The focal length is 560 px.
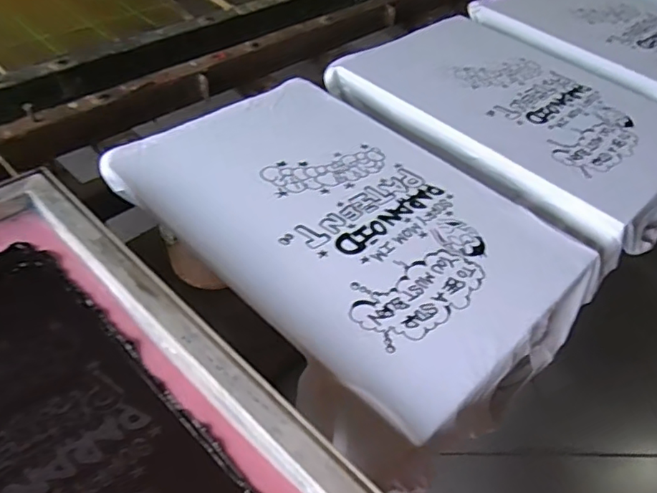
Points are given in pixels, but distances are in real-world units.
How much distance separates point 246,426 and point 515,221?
1.564 feet

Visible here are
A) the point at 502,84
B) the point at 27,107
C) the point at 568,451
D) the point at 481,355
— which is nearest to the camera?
the point at 481,355

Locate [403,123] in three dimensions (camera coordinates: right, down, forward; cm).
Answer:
(14.0, -22.7, 102.3)

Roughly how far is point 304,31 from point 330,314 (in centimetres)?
63.9

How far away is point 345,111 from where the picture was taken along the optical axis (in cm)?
95.7

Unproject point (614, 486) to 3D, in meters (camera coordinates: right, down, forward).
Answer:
(0.788, 0.660, 1.495)

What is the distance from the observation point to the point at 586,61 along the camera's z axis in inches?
45.69

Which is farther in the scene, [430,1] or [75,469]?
[430,1]

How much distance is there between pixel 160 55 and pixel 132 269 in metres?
0.55

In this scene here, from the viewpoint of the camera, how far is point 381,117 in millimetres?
1070

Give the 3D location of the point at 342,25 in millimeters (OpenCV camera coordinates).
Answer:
(28, -442, 1112)

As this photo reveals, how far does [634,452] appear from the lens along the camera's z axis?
60.77 inches

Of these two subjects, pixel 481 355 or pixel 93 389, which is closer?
pixel 93 389

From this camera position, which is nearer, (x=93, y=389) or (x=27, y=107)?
(x=93, y=389)

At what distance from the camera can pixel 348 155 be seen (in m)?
0.88

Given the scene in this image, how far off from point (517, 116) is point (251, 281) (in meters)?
0.60

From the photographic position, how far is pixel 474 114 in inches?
39.26

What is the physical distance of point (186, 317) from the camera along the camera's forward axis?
58.0cm

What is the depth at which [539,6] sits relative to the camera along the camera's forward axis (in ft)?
4.46

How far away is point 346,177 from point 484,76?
0.44 meters

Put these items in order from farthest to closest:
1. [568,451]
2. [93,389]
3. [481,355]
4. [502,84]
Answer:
[568,451] > [502,84] > [481,355] > [93,389]

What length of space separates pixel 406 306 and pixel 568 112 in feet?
1.90

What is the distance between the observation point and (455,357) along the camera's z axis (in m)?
0.62
